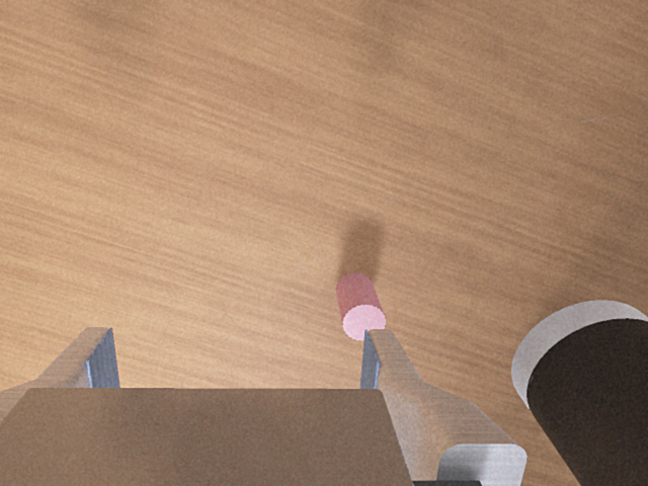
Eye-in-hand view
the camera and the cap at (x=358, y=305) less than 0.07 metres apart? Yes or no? No
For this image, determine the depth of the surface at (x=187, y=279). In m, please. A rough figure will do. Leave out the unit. 0.19
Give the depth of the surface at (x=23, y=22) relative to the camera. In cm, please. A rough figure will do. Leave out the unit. 14
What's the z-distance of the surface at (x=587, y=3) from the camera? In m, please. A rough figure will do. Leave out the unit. 0.16
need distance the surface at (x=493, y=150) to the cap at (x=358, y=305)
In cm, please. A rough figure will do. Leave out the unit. 8
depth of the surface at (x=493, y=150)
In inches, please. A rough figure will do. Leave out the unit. 7
